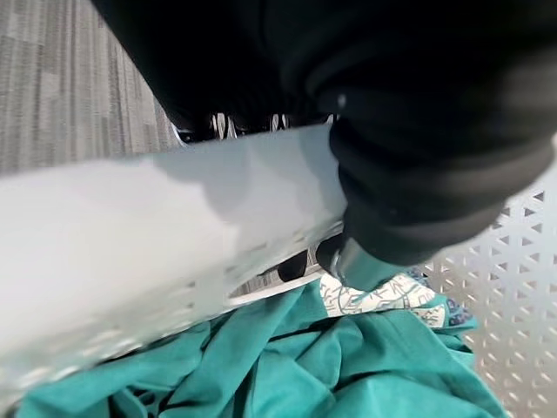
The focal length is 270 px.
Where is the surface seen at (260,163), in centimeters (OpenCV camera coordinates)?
(-0.6, -1.5, 6.6)

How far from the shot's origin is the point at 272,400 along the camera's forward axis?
0.414 ft

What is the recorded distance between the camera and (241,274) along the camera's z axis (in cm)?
8.6

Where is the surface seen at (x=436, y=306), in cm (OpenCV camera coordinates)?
(10.1, 5.5, 18.1)

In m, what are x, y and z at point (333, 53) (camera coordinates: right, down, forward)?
(0.009, -0.032, 0.051)

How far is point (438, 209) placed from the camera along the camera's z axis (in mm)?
63

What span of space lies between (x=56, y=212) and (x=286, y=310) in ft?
0.378

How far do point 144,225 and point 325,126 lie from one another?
0.171 feet

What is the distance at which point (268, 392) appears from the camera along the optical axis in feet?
0.416

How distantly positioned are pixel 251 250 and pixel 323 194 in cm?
2.5

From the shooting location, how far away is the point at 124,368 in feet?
0.368

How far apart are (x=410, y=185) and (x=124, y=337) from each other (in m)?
0.095

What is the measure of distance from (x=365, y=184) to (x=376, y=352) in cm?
12.2

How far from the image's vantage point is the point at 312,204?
7.4cm

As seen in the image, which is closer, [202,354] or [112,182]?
[112,182]

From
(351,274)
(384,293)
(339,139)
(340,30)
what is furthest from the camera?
(384,293)

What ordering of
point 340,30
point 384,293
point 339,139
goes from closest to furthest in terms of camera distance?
point 340,30 → point 339,139 → point 384,293

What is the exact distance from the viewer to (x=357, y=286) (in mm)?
109

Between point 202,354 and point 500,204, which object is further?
point 202,354

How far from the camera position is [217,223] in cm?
6.2

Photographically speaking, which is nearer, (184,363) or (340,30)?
(340,30)

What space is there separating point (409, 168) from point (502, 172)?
0.018 metres

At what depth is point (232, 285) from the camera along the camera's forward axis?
3.68 inches
